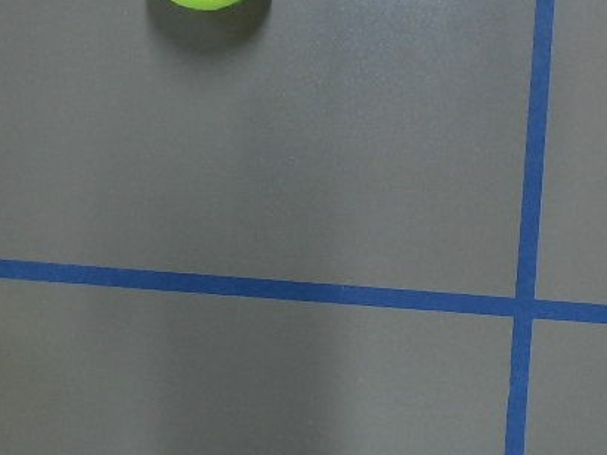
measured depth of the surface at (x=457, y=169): 36.0 cm
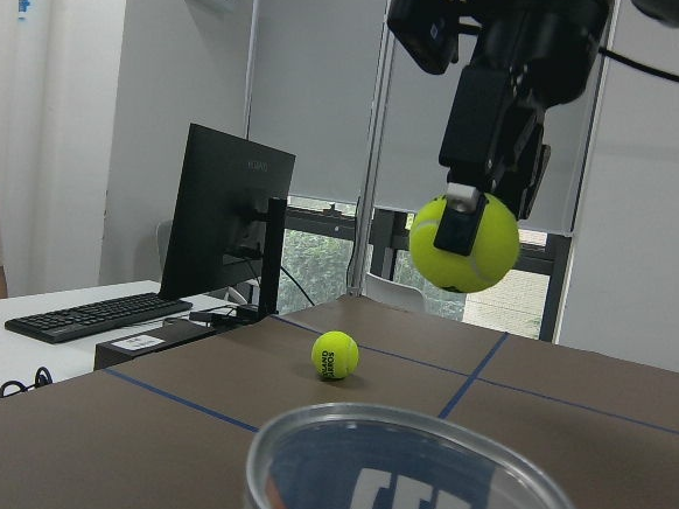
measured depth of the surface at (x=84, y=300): 136.1 cm
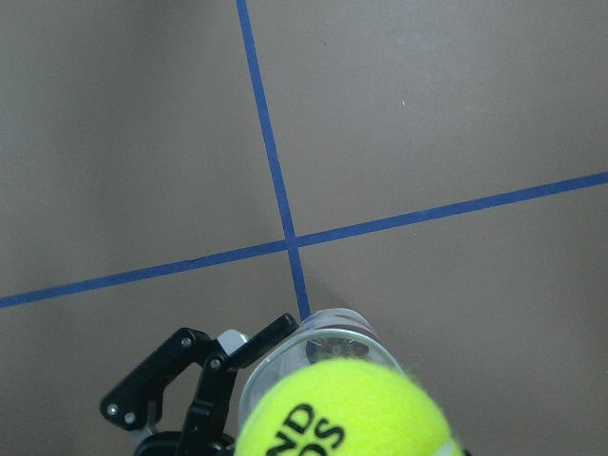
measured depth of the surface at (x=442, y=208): 40.0 cm
